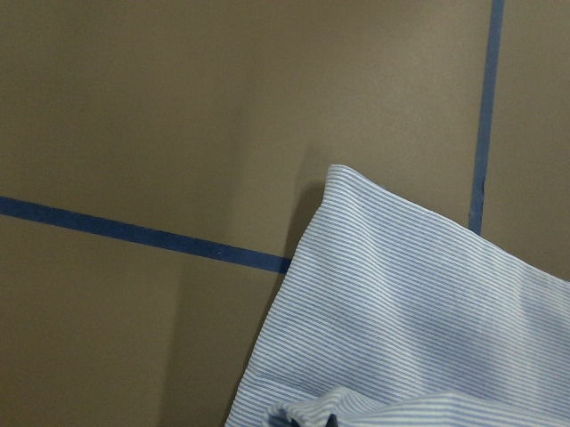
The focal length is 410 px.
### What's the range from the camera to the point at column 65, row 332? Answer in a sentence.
The point at column 65, row 332 sits 22.9 centimetres from the camera.

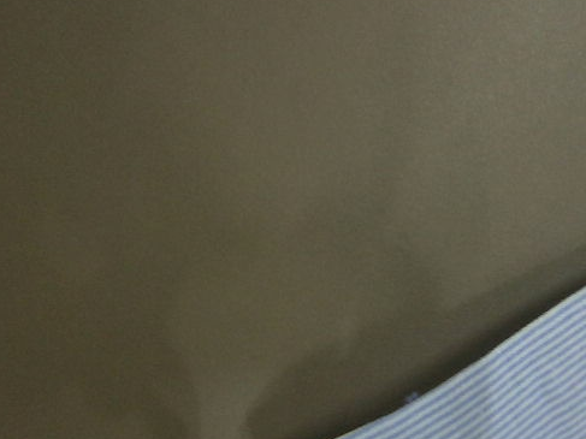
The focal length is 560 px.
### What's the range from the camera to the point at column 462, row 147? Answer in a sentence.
The point at column 462, row 147 sits 18.1 centimetres from the camera.

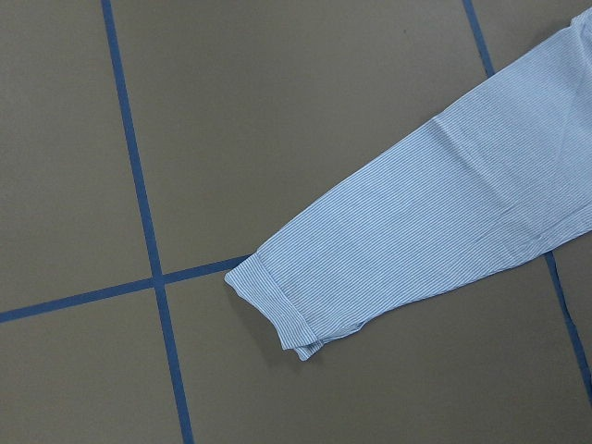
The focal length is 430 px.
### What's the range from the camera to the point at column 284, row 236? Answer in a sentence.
The point at column 284, row 236 sits 44.2 centimetres from the camera.

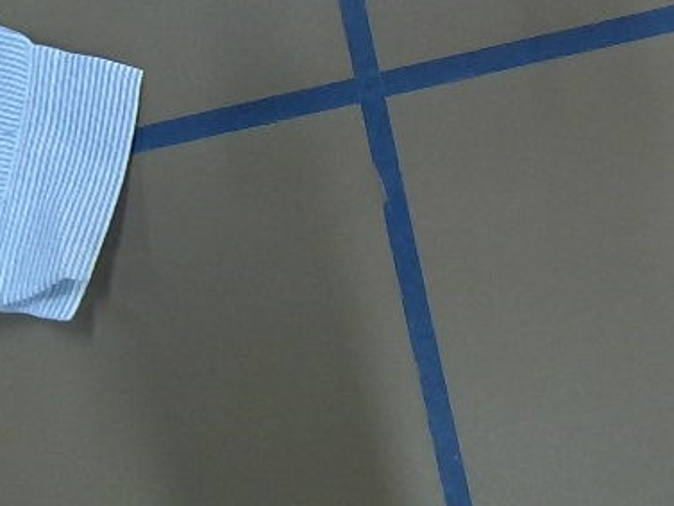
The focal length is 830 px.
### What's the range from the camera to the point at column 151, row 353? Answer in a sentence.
The point at column 151, row 353 sits 33.9 centimetres from the camera.

